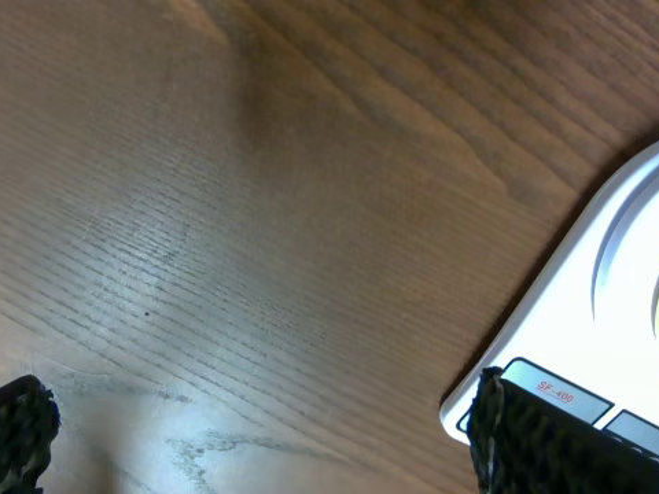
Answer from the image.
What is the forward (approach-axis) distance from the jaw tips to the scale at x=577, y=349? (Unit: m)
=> roughly 0.11 m
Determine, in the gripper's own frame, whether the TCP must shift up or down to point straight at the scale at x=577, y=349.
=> down
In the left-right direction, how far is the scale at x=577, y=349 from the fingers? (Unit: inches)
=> right by 6 in
